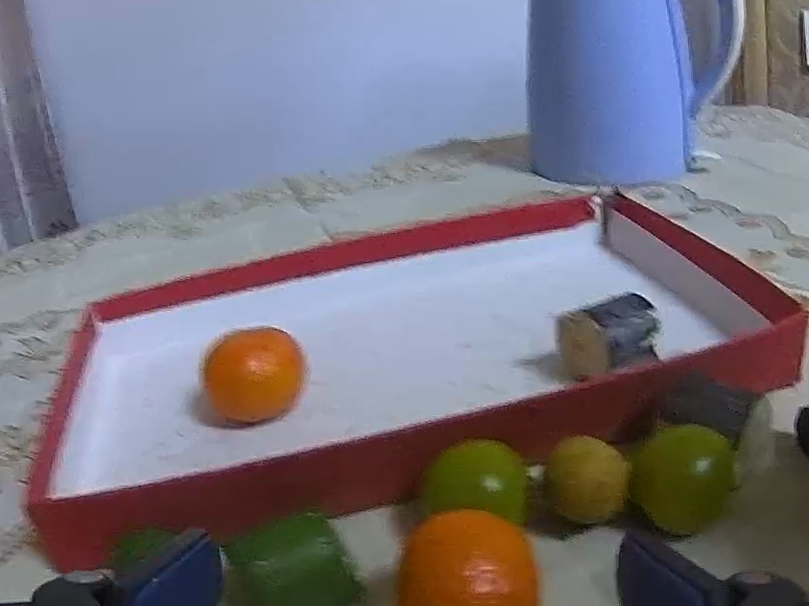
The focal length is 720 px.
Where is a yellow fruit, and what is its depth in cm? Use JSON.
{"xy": [587, 478], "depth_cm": 21.5}
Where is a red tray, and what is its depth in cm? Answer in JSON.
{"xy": [345, 474], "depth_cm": 23.4}
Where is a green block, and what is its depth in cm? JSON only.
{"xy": [293, 571], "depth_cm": 19.4}
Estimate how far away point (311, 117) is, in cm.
119.8
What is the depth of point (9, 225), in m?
1.187
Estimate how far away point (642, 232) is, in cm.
40.0
